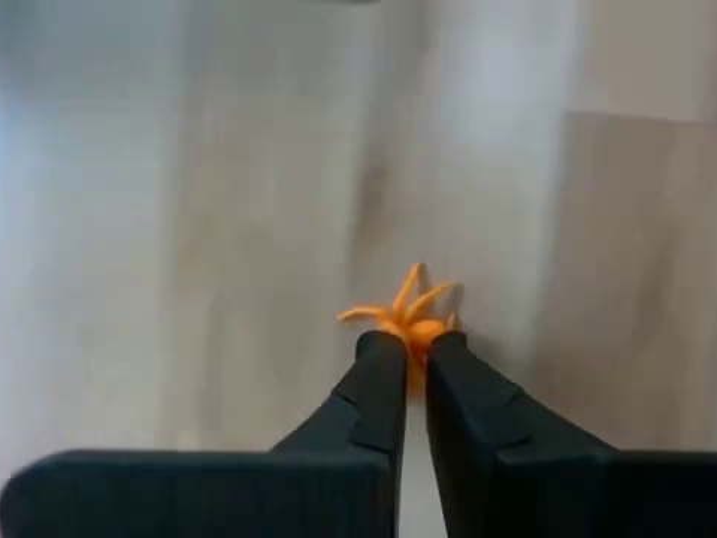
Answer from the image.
Looking through the camera, the tiny orange spider-like trinket @ [408, 308] is about 10.6 cm away.
The point at [514, 171] is at a depth of 10.1 cm.
The distance from the camera to the point at [545, 360] is 10.4 cm.
Relative to the camera, the point at [595, 29] sits at a depth of 9.7 cm.
The point at [166, 335] is at a depth of 11.4 cm.
Seen from the camera, the point at [374, 320] lies at a depth of 10.8 cm.
From where the picture was taken, the point at [534, 302] is about 10.3 cm away.
